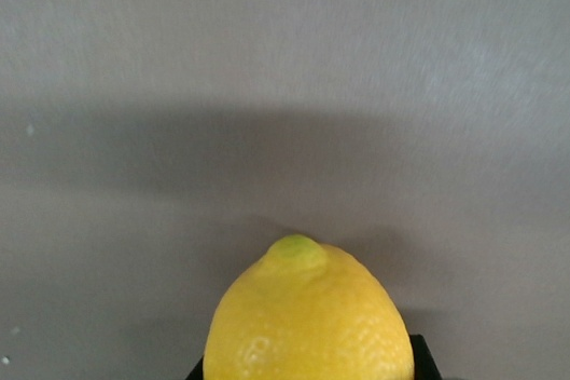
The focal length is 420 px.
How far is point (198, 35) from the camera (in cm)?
14.5
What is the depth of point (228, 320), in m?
0.123
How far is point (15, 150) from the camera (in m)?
0.153
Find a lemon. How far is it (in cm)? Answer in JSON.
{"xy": [309, 361], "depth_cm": 11.2}
